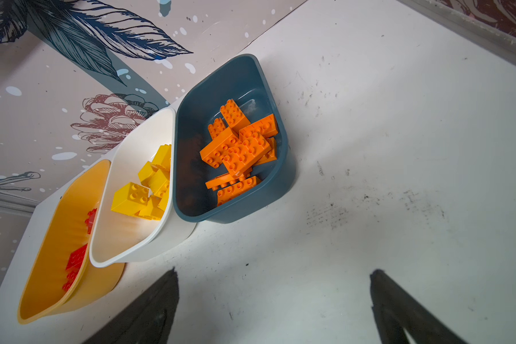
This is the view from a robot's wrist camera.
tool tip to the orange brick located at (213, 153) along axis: 22.3 cm.
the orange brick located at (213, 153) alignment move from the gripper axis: Left by 9.9 cm and down by 2.7 cm.
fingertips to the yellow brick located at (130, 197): 30.2 cm.
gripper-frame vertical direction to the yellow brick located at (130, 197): Down.
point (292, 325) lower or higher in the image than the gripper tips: Lower.
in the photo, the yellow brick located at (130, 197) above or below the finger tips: Above.
